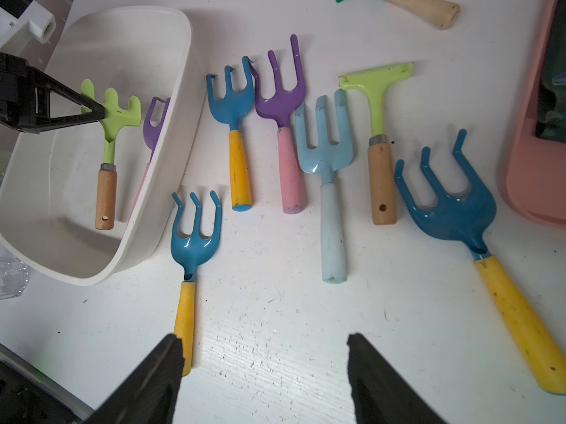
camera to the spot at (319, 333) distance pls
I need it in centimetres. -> 26.7
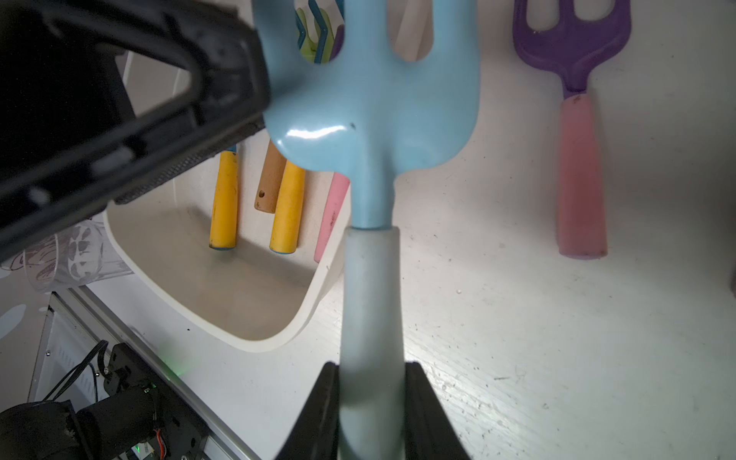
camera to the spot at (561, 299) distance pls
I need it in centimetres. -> 18.7
